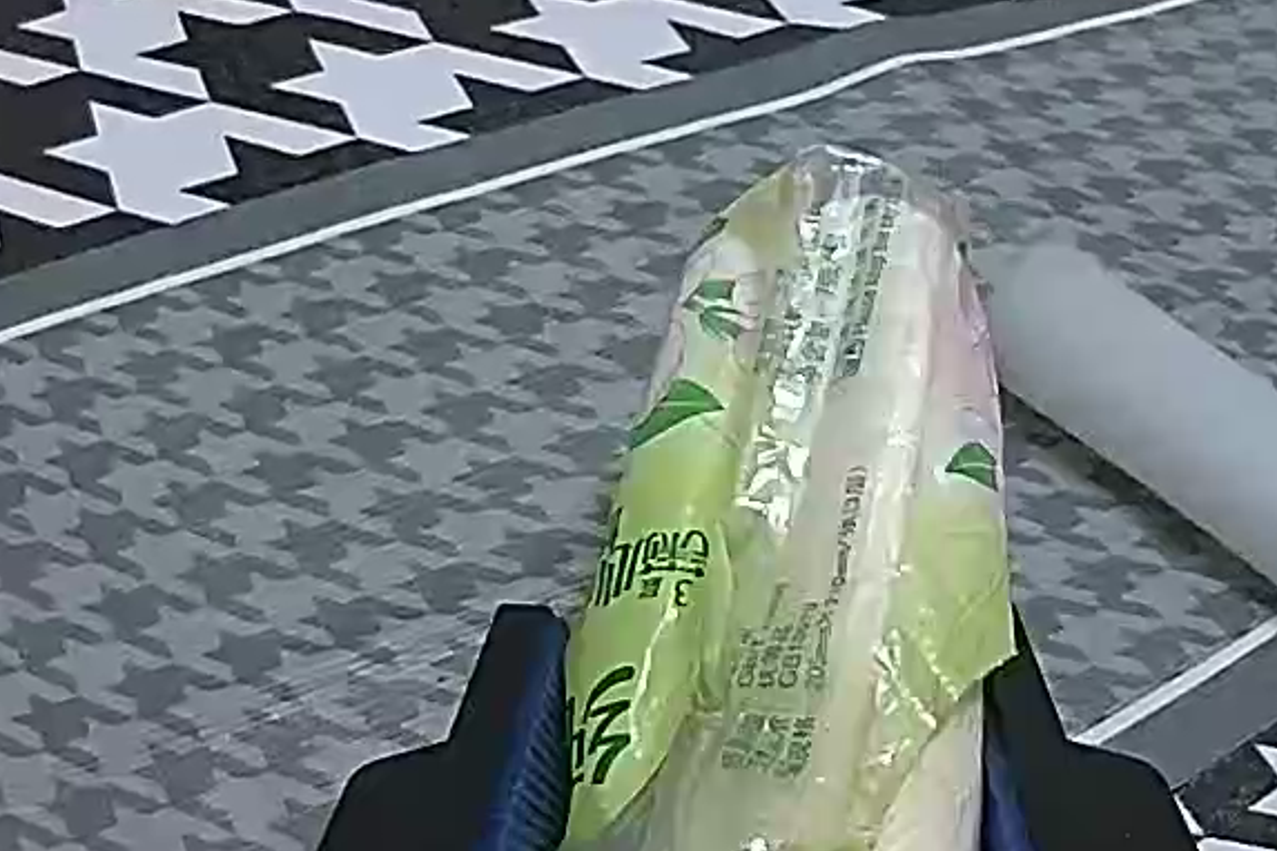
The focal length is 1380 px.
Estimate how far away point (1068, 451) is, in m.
0.169
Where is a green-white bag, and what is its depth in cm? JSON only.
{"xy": [796, 622], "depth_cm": 9.8}
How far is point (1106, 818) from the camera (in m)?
0.089
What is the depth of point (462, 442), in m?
0.159
